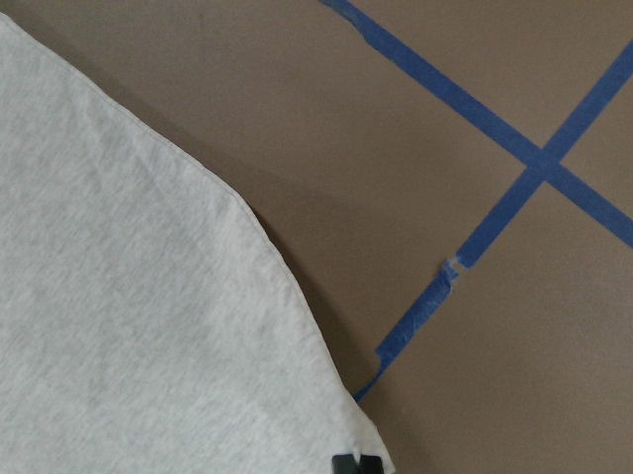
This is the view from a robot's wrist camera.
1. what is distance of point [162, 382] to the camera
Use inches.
Around 9 in.
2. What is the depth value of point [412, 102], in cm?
Around 22 cm.
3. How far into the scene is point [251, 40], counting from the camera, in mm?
Around 225 mm.
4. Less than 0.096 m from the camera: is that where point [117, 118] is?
No.
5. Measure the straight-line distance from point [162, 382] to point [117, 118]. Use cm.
Around 14 cm.
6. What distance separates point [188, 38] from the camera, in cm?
Around 23 cm.
